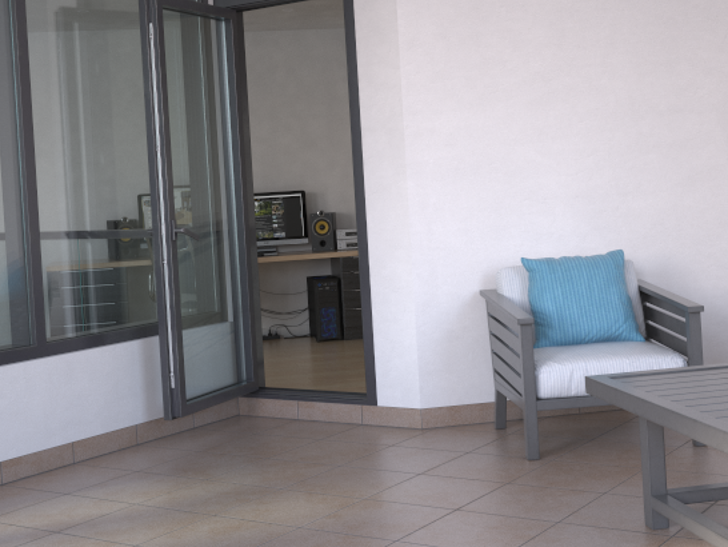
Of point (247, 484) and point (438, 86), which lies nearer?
point (247, 484)

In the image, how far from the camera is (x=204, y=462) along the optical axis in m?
5.31

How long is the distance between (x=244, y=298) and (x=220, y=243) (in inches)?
13.5

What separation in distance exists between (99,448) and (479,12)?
2.74 m

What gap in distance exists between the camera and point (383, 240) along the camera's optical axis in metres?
5.75

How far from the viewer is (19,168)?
207 inches

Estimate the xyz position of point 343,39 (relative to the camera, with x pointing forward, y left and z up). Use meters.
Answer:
(10.40, 0.18, 2.08)

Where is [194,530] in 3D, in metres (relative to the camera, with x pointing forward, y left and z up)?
(4.25, 0.60, -0.90)

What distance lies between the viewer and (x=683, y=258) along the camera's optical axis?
592 centimetres

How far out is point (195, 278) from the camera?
5832 mm

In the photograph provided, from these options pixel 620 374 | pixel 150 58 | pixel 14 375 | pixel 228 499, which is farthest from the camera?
pixel 150 58

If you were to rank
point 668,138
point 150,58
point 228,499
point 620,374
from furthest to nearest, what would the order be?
point 668,138
point 150,58
point 228,499
point 620,374

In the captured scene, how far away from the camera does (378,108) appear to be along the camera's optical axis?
18.7ft

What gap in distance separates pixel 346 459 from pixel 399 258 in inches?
41.3

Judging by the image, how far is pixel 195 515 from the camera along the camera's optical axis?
444 centimetres

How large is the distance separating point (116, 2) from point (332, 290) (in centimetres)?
456

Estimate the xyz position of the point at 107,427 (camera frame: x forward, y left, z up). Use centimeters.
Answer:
(560, 120, -72)

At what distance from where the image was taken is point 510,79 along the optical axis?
18.7ft

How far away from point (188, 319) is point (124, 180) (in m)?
0.75

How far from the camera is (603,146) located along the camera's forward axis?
5813 mm

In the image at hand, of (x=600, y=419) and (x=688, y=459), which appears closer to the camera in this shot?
(x=688, y=459)

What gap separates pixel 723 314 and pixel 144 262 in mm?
2914

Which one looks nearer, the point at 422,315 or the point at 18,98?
the point at 18,98
